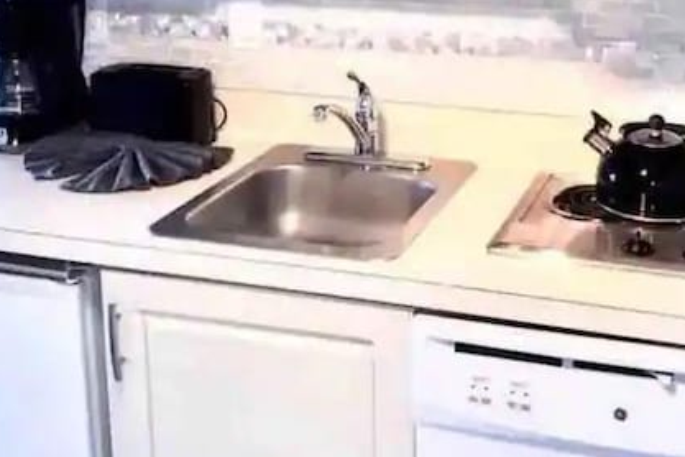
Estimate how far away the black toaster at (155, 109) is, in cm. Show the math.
Opposite edges: (86, 94), (226, 110)
Actual size ~ 27.3 cm
Size in pixels = sqrt((226 - 86)**2 + (110 - 94)**2) = 141 px
Focal length ~ 1200 px
Distance from the camera = focal length * actual size / size in pixels = 1200 * 27.3 / 141 = 232.3 cm
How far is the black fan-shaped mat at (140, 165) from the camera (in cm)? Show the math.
Opposite edges: (26, 149), (217, 170)
Actual size ~ 35.0 cm
Size in pixels = sqrt((217 - 26)**2 + (170 - 149)**2) = 192 px
Distance from the camera = focal length * actual size / size in pixels = 1200 * 35.0 / 192 = 218.8 cm
